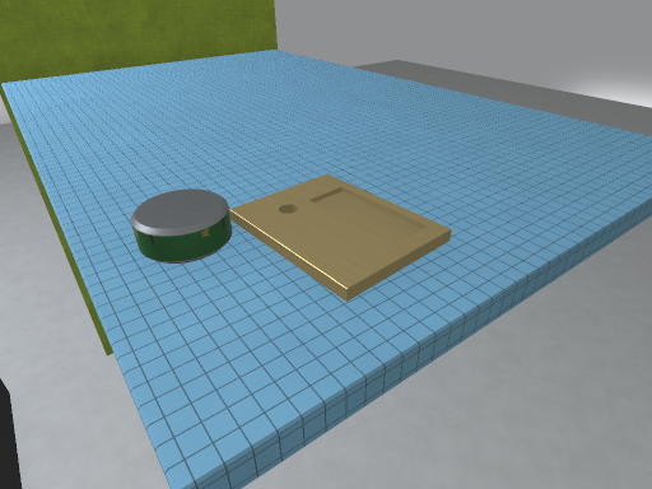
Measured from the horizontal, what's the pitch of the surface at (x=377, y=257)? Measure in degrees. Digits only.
0
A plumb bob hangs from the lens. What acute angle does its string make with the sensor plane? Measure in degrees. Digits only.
32
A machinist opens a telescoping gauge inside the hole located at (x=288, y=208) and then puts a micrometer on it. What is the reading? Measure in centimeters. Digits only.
2
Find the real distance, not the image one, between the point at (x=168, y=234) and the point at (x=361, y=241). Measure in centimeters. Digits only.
16
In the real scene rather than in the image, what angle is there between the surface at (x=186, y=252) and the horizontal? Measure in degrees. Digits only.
89
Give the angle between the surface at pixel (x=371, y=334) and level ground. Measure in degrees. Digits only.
0
